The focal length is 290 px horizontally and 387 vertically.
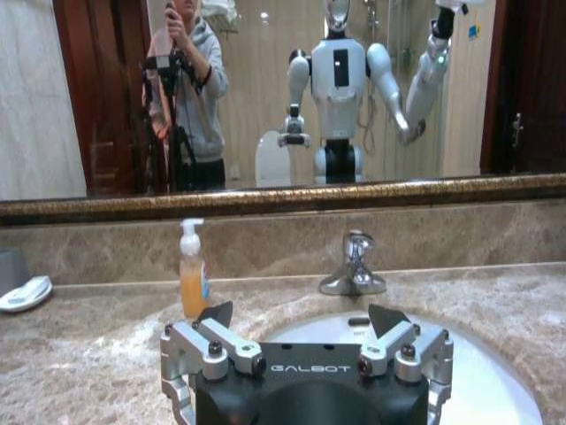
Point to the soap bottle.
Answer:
(193, 275)

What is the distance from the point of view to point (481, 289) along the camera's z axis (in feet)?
1.725

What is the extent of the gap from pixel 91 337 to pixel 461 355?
0.565 m

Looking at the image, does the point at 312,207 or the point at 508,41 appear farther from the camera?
the point at 508,41

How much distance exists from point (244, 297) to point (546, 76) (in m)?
1.337

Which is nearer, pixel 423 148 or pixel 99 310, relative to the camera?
pixel 99 310

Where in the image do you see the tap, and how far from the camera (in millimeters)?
(354,266), 499 millimeters

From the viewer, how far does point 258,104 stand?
2026 millimetres

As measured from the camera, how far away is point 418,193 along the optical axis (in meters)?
0.560

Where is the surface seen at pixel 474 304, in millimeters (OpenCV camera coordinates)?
(322, 115, 489)

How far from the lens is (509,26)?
1.269 metres

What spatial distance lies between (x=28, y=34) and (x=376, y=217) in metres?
1.095

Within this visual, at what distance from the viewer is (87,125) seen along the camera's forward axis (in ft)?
3.543

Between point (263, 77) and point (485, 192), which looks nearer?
point (485, 192)

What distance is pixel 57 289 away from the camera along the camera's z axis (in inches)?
24.06

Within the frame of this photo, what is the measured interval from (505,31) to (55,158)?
1851 mm

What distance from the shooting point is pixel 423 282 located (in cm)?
56.3

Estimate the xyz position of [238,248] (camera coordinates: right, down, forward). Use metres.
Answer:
(-0.100, 0.052, 0.595)

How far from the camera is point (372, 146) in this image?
2.133m
